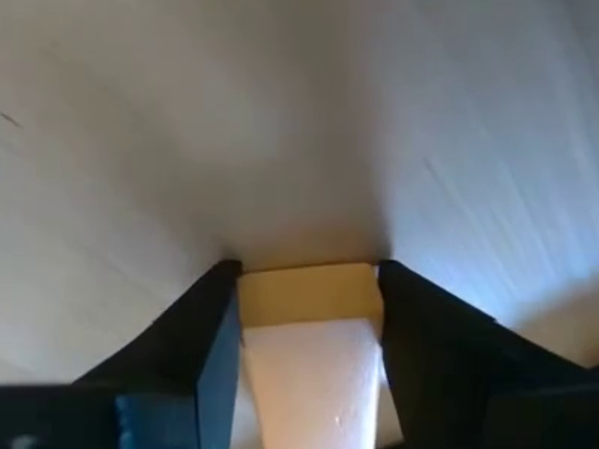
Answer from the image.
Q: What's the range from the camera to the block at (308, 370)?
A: 10.4 centimetres.
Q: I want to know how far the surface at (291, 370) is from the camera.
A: 10.4 centimetres.
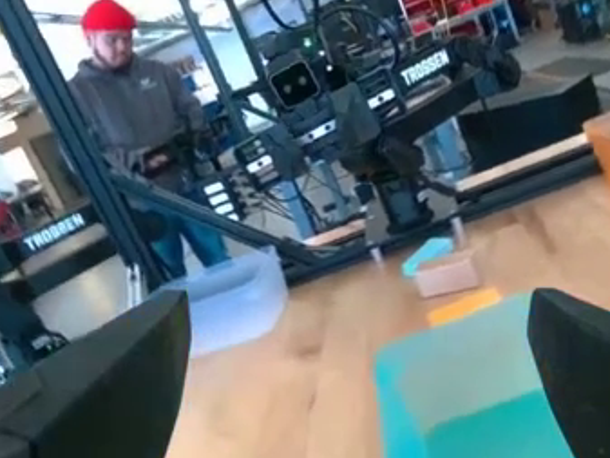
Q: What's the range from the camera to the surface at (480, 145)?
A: 302.4 centimetres.
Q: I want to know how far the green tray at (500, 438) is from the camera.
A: 37.4 centimetres.
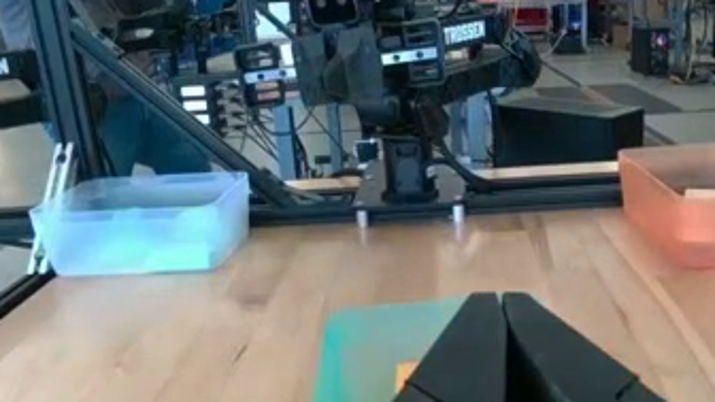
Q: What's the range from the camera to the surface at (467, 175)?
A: 81.1 centimetres.
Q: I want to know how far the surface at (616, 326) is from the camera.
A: 49.5 centimetres.
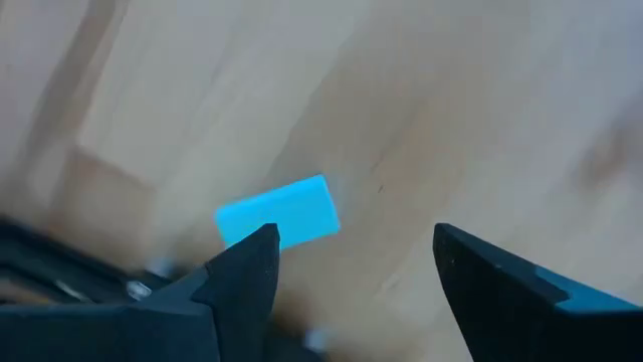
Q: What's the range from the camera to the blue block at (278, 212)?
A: 17.5 centimetres.
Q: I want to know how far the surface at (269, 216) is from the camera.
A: 17.5 centimetres.
